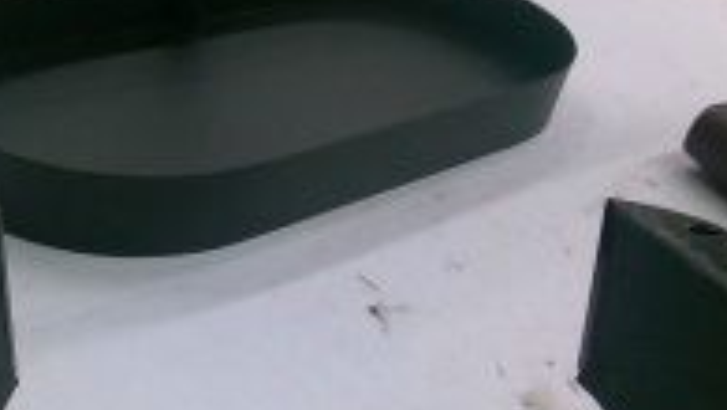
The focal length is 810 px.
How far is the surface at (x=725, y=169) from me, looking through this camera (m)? 0.351 m or so.
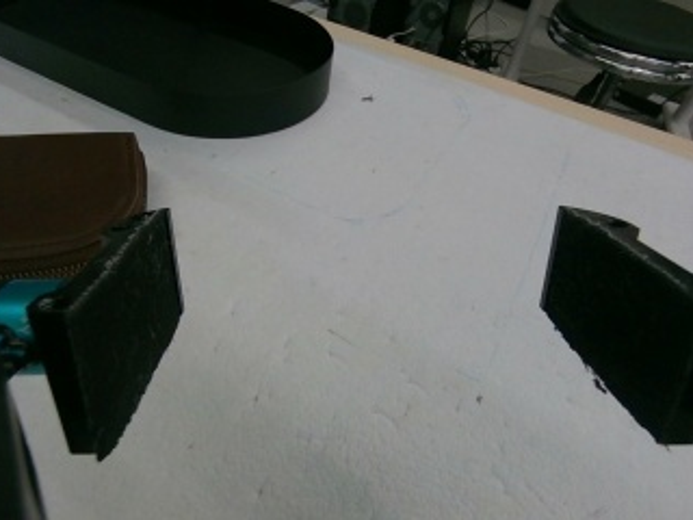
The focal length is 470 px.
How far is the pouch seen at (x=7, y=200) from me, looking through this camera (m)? 0.188 m or so.
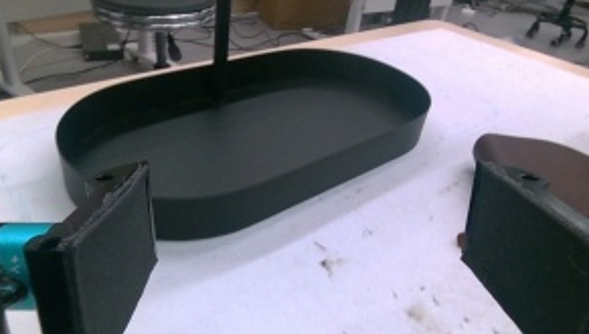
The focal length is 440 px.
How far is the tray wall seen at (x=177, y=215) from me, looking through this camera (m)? 0.230 m or so.
